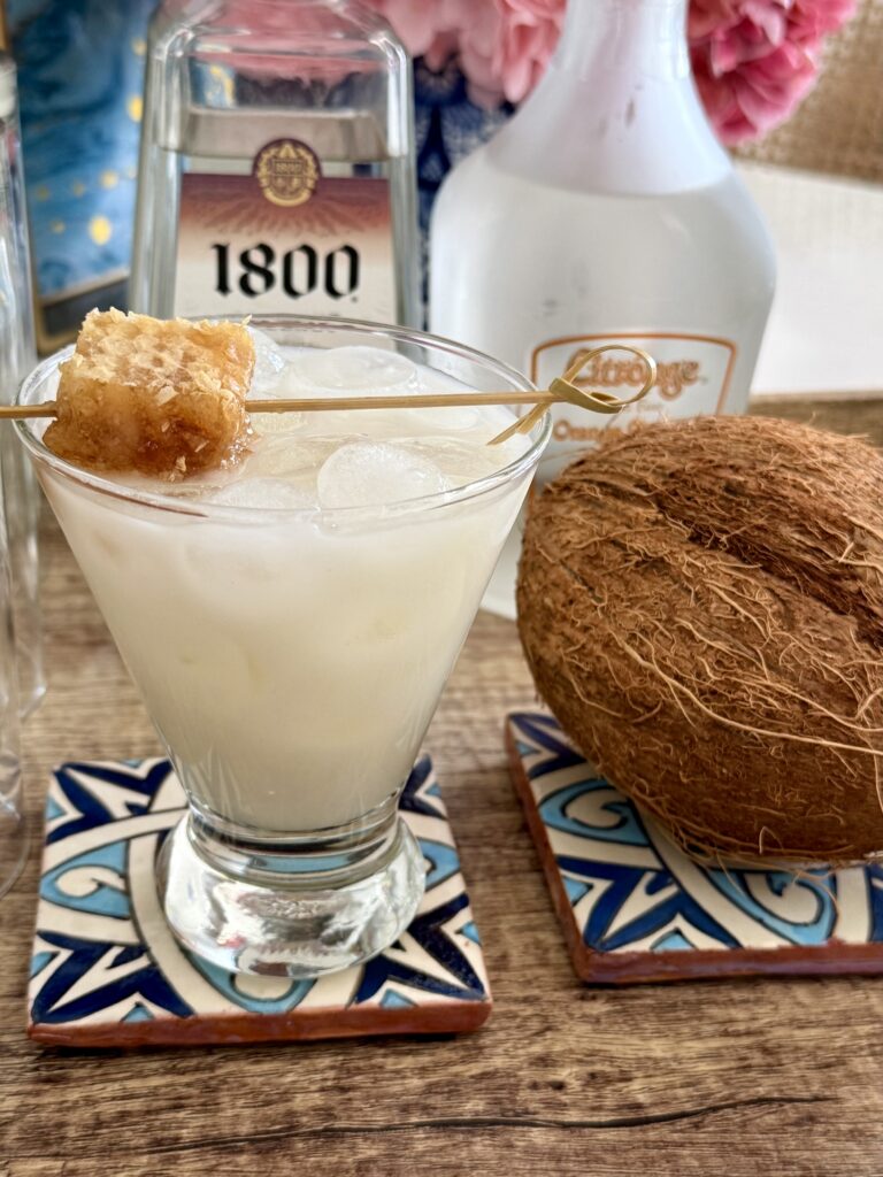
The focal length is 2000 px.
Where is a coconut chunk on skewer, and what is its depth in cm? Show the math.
Position in the image: (152, 395)
Endpoints: (58, 409), (251, 377)
Size in pixels = √((251 − 58)² + (409 − 377)²) = 196 px
True size ≈ 3.7 cm
Depth = focal length × true size ÷ size in pixels = 2000 × 3.7 ÷ 196 = 37.8 cm
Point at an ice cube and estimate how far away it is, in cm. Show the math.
Position in the image: (377, 476)
Endpoints: (317, 478), (442, 474)
Size in pixels = √((442 − 317)² + (478 − 474)²) = 125 px
True size ≈ 2.4 cm
Depth = focal length × true size ÷ size in pixels = 2000 × 2.4 ÷ 125 = 38.4 cm
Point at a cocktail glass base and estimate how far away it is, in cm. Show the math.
Position in the image: (290, 893)
Endpoints: (160, 898), (422, 889)
Size in pixels = √((422 − 160)² + (898 − 889)²) = 262 px
True size ≈ 5.7 cm
Depth = focal length × true size ÷ size in pixels = 2000 × 5.7 ÷ 262 = 43.5 cm
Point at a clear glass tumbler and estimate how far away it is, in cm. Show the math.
Position in the image: (290, 677)
Endpoints: (281, 974), (304, 324)
Size in pixels = √((304 − 281)² + (974 − 324)²) = 650 px
True size ≈ 13.1 cm
Depth = focal length × true size ÷ size in pixels = 2000 × 13.1 ÷ 650 = 40.3 cm
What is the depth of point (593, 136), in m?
0.526
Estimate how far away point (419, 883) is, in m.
0.448
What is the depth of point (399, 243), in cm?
57.3
